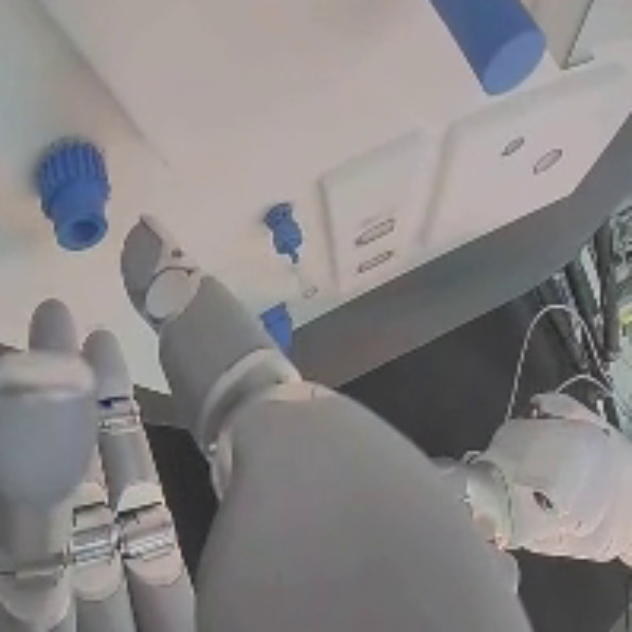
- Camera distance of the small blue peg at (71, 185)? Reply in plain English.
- The scene depth at the small blue peg at (71, 185) is 4.3 inches.
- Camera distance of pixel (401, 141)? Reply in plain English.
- The scene depth at pixel (401, 141) is 7.6 inches.
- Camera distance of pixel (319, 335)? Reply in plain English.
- The scene depth at pixel (319, 335) is 16.1 inches.
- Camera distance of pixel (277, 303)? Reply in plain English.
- The scene depth at pixel (277, 303) is 11.7 inches.
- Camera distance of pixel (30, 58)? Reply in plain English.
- The scene depth at pixel (30, 58) is 3.4 inches.
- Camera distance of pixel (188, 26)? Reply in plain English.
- The scene depth at pixel (188, 26) is 3.6 inches.
